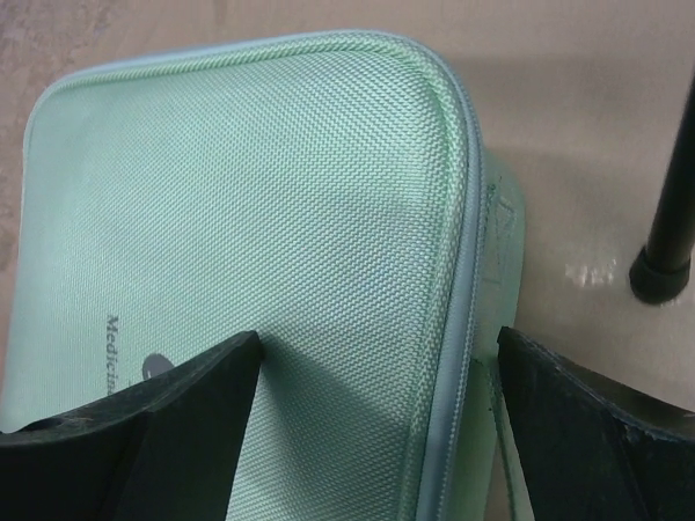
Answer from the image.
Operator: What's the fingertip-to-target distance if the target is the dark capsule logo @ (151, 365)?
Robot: about 3.4 in
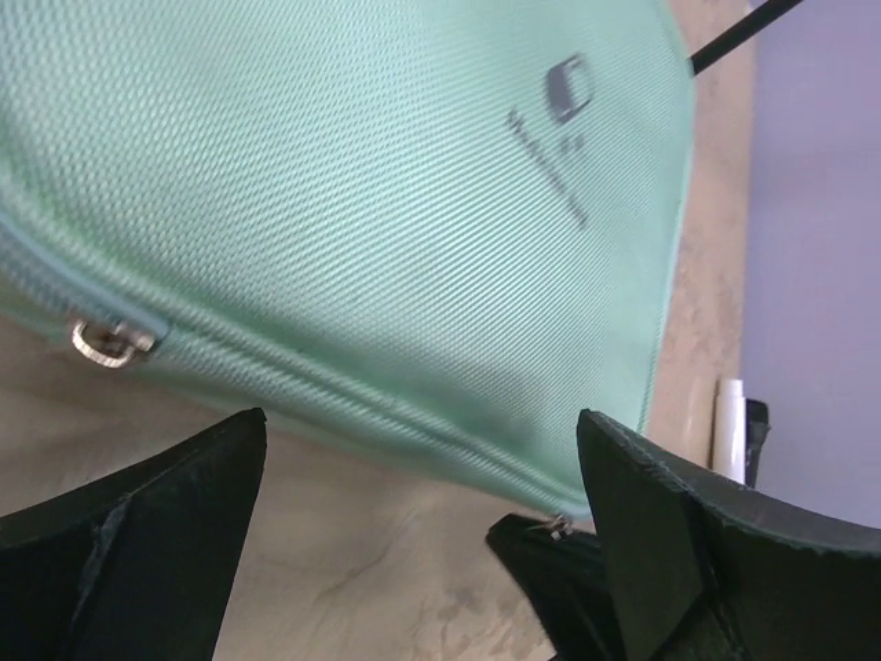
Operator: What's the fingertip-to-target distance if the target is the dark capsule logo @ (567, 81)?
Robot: about 5.1 in
